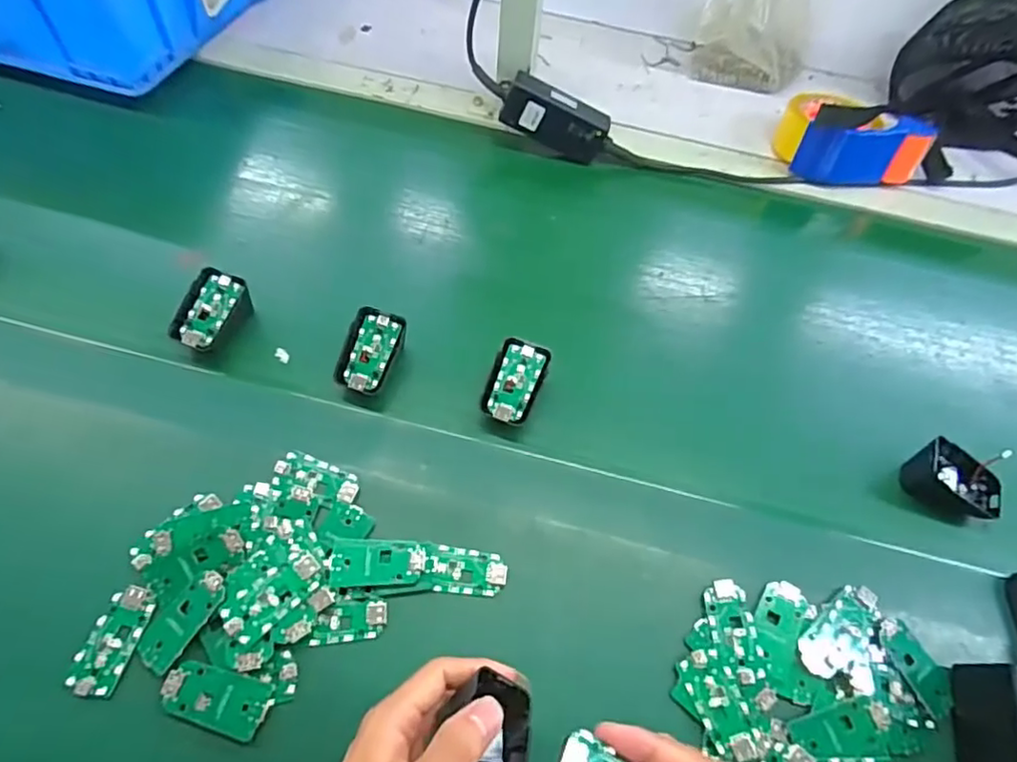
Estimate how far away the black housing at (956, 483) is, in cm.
48.2
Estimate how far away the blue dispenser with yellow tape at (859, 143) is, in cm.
68.1
